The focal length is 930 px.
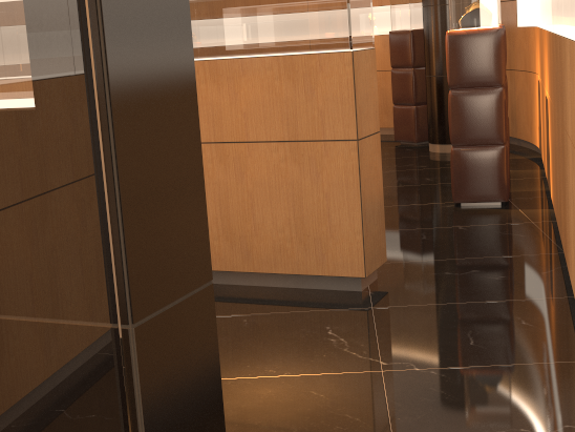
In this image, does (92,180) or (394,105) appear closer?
(92,180)

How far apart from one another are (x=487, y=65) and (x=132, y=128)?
5.97m

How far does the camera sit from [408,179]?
9.61 m

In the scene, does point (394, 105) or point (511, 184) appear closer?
point (511, 184)

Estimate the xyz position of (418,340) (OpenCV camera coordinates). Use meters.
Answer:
(0.66, 0.63, 4.75)

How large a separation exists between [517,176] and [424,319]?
15.2 feet

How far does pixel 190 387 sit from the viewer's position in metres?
2.44

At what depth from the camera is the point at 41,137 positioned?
1.83 m

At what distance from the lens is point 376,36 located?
43.8 ft

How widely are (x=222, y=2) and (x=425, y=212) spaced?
3.03 metres

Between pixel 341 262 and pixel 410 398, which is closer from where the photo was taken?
pixel 410 398

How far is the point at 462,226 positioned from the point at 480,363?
2.98 metres

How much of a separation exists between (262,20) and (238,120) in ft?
2.06

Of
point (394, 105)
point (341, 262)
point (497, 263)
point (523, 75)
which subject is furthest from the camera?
point (394, 105)

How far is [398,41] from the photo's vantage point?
1210 cm

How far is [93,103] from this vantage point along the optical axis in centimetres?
207

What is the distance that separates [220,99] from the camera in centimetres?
574

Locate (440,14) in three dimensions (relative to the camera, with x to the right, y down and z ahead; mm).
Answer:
(1815, -2396, 10994)

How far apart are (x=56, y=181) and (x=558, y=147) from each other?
4.77m

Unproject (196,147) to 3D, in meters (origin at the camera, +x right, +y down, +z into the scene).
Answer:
(-0.24, -0.18, 2.44)

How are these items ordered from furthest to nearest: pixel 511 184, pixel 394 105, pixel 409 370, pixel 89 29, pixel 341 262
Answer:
pixel 394 105 → pixel 511 184 → pixel 341 262 → pixel 409 370 → pixel 89 29

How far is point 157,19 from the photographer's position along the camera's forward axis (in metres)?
2.25

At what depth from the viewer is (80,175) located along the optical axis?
2.00 meters
